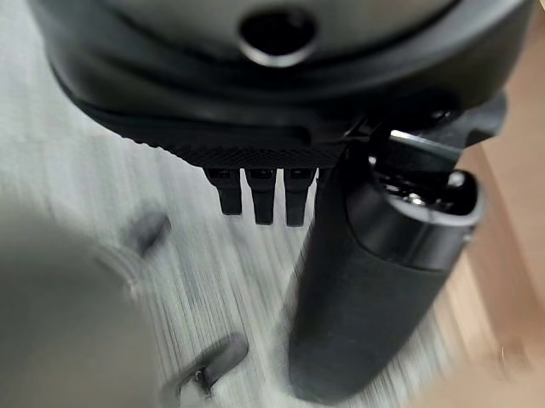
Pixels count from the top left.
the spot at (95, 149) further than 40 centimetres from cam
yes

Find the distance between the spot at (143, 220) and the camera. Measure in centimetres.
approx. 58.5 centimetres

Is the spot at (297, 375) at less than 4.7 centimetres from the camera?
no

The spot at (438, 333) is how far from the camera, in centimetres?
approx. 74.3 centimetres

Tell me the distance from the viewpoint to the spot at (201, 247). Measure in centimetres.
approx. 60.8 centimetres

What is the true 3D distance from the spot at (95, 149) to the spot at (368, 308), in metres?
approx. 0.719 metres

